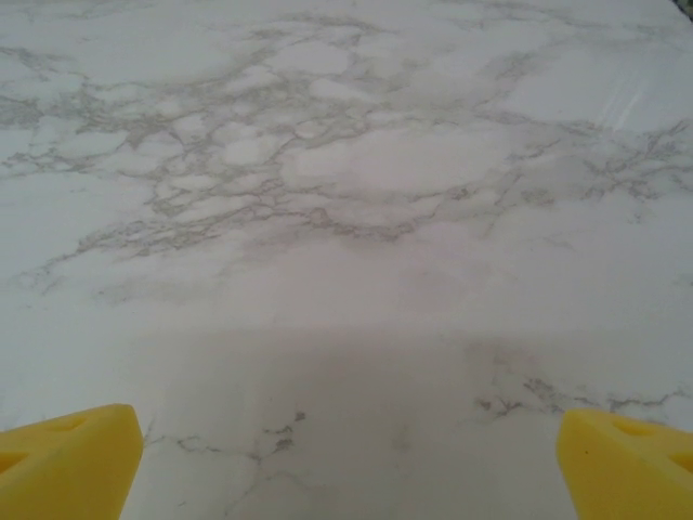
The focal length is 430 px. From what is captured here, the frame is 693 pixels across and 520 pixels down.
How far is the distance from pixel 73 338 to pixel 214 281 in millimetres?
60

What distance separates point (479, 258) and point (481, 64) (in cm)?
16.1

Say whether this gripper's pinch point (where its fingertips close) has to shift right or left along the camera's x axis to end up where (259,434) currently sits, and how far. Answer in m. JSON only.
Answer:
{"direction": "left", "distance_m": 0.031}

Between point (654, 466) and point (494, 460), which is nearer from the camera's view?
point (654, 466)

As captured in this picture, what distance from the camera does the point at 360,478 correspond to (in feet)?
0.459

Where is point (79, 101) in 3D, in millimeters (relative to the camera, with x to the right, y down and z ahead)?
(-170, -103, 270)

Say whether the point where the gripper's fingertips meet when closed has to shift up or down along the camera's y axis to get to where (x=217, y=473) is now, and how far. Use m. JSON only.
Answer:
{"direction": "down", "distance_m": 0.035}

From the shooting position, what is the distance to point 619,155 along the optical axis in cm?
22.6

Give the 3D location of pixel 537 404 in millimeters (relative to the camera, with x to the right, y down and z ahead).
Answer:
(68, 51, 152)

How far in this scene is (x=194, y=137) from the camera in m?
0.245

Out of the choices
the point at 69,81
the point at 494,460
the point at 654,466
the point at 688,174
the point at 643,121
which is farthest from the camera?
the point at 69,81

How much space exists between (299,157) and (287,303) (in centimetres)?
9.1

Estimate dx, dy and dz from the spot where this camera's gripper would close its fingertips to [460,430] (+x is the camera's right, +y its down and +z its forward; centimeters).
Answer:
(3.9, 2.3, 5.4)

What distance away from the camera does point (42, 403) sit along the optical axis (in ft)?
0.517

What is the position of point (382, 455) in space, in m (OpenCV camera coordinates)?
(0.012, 0.065, 0.144)

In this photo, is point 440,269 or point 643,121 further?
point 643,121

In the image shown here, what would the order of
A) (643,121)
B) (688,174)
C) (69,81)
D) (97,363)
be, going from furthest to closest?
(69,81)
(643,121)
(688,174)
(97,363)

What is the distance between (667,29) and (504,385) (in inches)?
11.95

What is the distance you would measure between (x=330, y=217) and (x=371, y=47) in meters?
0.160

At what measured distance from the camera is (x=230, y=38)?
0.310 metres

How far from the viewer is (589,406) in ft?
0.495

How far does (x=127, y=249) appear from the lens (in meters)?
0.198

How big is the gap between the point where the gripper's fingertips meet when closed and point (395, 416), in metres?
0.063

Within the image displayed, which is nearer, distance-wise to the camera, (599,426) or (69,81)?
(599,426)

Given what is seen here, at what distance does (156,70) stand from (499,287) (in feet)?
0.861

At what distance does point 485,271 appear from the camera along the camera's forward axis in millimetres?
186

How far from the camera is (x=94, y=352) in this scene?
0.169 m
